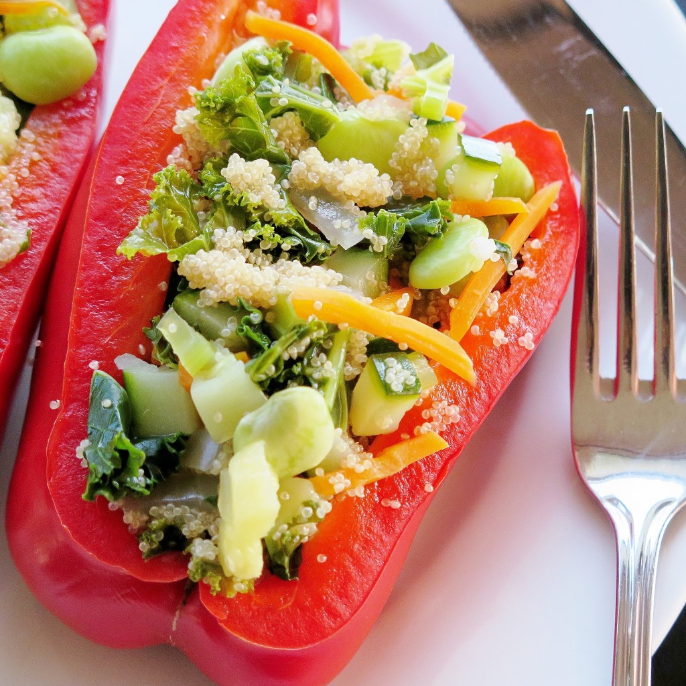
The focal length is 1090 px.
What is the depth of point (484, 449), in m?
0.248
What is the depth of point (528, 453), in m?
0.242
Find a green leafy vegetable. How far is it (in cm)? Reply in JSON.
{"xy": [261, 216], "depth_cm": 20.9}
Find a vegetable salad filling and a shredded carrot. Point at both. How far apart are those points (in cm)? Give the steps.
Vegetable salad filling: pixel (301, 296), depth ≈ 19.5 cm
Shredded carrot: pixel (382, 326), depth ≈ 19.9 cm
Difference in the image plane ≈ 1.6 cm
Depth difference = 19.9 - 19.5 = 0.4 cm
Total distance = sqrt(difference in the image plane^2 + depth difference^2) = sqrt(1.6^2 + 0.4^2) = 1.6 cm
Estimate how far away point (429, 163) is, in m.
0.223
